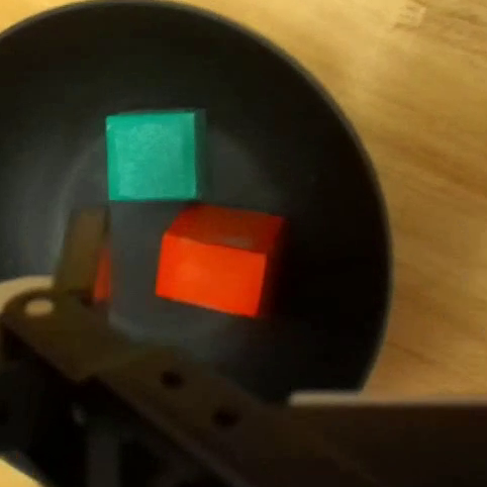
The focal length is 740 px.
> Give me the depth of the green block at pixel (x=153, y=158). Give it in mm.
272 millimeters
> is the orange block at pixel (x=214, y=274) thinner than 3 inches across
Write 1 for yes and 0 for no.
1
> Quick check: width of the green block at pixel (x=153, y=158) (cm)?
3.5 centimeters
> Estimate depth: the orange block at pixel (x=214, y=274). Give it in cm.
25.6 centimeters
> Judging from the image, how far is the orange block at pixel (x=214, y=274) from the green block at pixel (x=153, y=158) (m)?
0.049 meters
